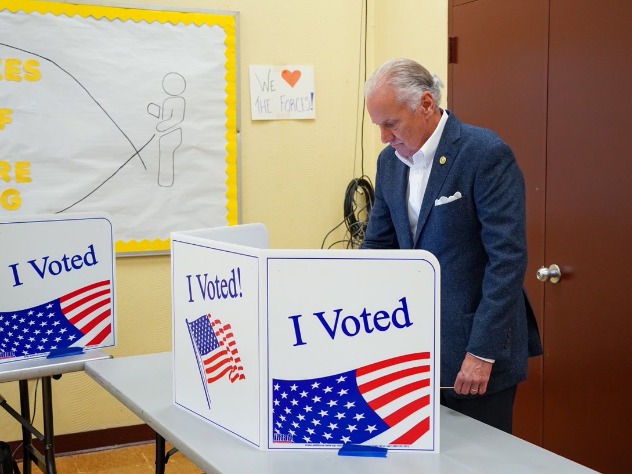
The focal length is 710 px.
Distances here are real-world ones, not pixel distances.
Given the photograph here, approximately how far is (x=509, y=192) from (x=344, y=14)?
7.56ft

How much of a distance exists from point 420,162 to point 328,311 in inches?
22.1

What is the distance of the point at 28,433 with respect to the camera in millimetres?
2207

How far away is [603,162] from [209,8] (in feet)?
6.49

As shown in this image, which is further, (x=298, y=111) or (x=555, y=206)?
(x=298, y=111)

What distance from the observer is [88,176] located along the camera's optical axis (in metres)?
3.17

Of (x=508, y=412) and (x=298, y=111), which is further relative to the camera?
(x=298, y=111)

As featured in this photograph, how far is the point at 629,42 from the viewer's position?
208 cm

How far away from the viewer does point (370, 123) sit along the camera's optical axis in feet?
12.3

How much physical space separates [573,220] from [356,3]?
1.86 metres

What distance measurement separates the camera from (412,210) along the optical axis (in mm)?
1748

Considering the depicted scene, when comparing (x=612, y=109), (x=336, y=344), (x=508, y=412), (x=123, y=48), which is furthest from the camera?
(x=123, y=48)

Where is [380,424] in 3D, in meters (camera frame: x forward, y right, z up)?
(1.33, 0.12, -0.35)

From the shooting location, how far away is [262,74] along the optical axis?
3.45 meters

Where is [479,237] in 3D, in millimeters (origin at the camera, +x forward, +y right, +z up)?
(1654, 377, 0)

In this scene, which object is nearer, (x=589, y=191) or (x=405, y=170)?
(x=405, y=170)

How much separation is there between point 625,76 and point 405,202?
2.83 feet

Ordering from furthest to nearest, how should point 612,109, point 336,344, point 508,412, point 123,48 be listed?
point 123,48 → point 612,109 → point 508,412 → point 336,344

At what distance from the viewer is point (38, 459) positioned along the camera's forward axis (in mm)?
2135

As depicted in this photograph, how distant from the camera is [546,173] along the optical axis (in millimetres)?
2416

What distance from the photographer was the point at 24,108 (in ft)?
9.96

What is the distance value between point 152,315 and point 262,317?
2.19 m

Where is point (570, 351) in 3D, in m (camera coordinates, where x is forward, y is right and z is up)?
(2.34, 0.83, -0.37)
